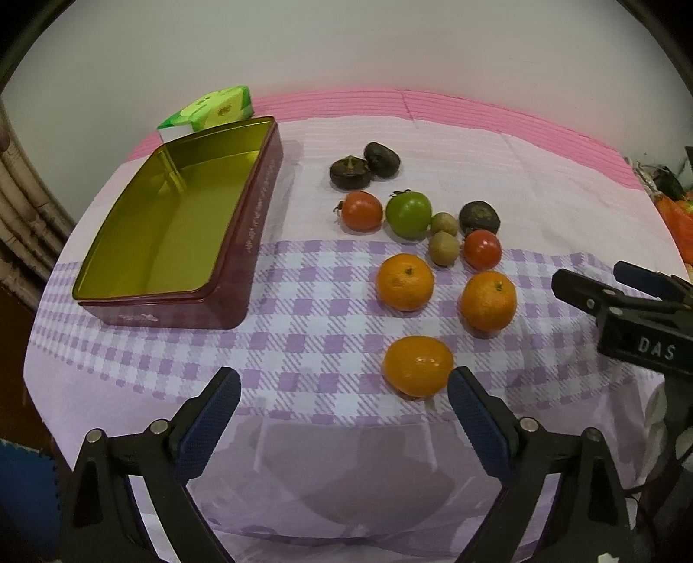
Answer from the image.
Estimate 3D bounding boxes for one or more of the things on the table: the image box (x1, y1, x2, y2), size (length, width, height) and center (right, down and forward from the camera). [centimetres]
- green tomato: [385, 190, 432, 239], [3.5, 2.7, 3.0], [4.8, -5.0, 20.3] cm
- red tomato: [335, 191, 383, 231], [3.4, 2.2, 2.6], [1.0, -5.3, 21.0] cm

